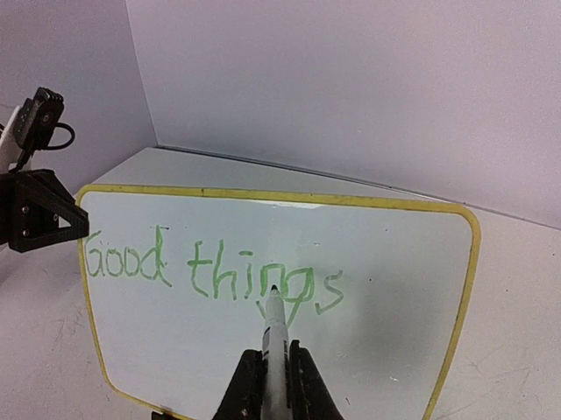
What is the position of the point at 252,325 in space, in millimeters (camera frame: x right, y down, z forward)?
(-13, 78, 191)

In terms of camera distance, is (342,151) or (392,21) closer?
(392,21)

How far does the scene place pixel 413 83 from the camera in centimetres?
44.5

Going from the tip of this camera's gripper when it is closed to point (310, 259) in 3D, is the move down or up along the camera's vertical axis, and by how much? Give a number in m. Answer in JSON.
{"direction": "up", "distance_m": 0.021}

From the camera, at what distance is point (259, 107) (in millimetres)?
640

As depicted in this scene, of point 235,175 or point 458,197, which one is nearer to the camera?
point 458,197

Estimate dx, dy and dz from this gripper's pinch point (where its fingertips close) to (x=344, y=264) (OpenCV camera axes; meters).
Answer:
(0.040, -0.019, 0.078)

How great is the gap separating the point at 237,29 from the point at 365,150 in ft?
1.18

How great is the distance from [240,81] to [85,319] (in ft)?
1.80

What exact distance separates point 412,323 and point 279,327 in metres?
0.10

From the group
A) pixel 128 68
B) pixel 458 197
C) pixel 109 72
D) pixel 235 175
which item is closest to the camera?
pixel 458 197

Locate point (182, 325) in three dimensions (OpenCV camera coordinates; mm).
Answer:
(-66, 85, 205)

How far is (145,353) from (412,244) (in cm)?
22.1

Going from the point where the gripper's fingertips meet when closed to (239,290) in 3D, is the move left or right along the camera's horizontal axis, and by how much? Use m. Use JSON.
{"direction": "left", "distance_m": 0.024}

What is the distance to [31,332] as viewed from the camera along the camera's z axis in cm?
32.5

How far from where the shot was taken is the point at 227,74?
631 millimetres

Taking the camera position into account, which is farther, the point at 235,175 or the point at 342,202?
the point at 235,175

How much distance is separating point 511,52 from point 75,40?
0.91m

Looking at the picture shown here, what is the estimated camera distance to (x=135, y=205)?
0.670ft

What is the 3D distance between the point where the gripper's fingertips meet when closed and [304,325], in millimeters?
92

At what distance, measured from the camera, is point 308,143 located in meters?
0.63

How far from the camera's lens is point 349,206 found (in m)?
0.17

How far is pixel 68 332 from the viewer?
330mm

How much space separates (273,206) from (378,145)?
17.23 inches

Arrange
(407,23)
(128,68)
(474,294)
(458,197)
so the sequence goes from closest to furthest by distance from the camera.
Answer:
(474,294), (407,23), (458,197), (128,68)

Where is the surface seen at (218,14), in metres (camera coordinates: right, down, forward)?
(-0.115, -0.415, 0.545)

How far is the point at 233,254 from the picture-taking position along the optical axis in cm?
18.9
